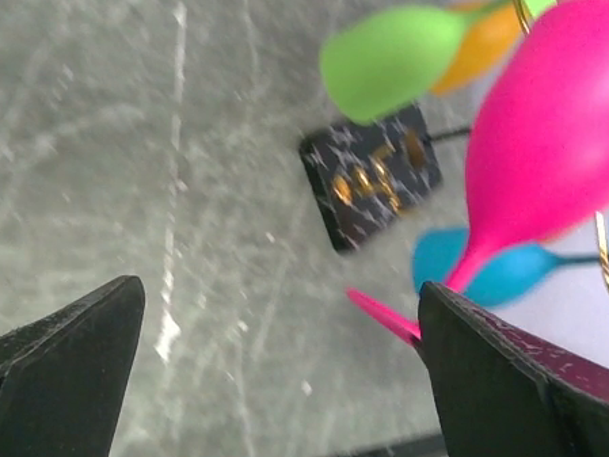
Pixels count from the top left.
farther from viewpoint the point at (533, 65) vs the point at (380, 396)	The point at (380, 396)
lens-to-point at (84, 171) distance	0.401 meters
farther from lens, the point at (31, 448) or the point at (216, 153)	The point at (216, 153)
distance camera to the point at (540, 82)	0.230 meters
